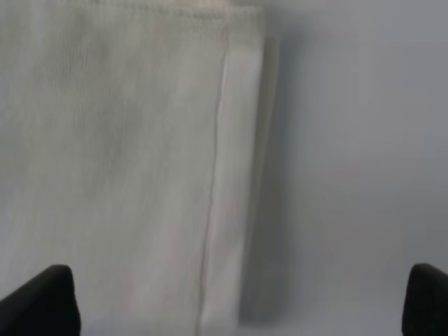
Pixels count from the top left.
1. From the jaws, how far left or right is the terry cloth at 120,161, in inches?
left: 2.0 inches
2. How much further along its pointing direction must the tool tip go to reach the level of the terry cloth at 120,161, in inches?
approximately 3.9 inches
